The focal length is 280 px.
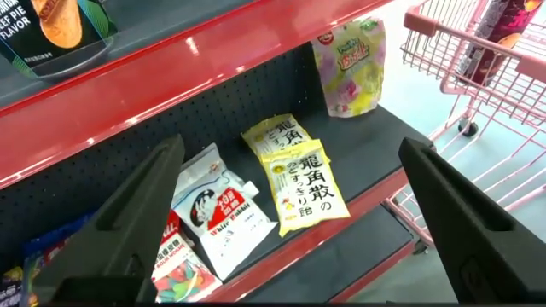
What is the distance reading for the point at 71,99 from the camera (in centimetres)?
17.4

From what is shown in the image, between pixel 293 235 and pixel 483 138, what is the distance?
1146 mm

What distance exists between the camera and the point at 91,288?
0.062 metres

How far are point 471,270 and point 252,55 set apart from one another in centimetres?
18.2

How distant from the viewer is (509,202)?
1.039 meters

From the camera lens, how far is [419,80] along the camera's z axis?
1432 millimetres

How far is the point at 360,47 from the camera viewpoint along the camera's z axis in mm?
607

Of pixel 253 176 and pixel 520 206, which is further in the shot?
pixel 520 206

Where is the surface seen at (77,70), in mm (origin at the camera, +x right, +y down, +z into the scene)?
(-122, -56, 172)

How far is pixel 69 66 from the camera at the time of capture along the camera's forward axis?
0.558 feet

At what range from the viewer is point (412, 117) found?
4.181 ft

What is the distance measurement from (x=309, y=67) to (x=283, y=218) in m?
0.361

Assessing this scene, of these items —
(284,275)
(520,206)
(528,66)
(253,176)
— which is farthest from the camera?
(520,206)

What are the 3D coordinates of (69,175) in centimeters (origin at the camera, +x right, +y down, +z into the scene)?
(-39.6, 3.0, 53.8)

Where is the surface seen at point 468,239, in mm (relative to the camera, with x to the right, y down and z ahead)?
(57, 23, 82)

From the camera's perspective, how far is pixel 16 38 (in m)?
0.154

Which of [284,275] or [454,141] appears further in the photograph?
[454,141]

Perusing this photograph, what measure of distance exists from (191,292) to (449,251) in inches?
18.63

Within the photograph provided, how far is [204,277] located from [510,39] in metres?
0.669

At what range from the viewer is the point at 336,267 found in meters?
0.851

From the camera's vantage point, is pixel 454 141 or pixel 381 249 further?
pixel 454 141

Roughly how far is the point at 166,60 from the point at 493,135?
146.5 cm

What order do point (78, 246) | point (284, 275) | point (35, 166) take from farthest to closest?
point (284, 275)
point (35, 166)
point (78, 246)
